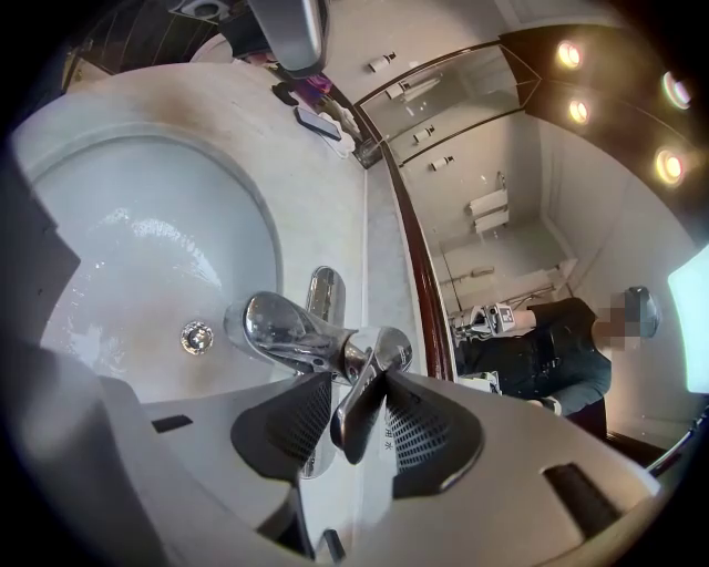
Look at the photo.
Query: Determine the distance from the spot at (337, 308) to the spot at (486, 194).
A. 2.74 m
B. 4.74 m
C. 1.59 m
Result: C
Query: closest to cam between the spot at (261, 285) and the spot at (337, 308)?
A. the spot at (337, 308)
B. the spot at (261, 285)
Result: B
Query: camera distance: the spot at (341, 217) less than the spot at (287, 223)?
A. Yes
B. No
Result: B
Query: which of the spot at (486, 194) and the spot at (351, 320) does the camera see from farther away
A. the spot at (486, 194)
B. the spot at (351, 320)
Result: A
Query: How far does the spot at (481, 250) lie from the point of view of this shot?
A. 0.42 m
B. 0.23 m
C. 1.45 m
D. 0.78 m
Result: C
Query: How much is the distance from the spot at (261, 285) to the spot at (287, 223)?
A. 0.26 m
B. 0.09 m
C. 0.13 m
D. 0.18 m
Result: B
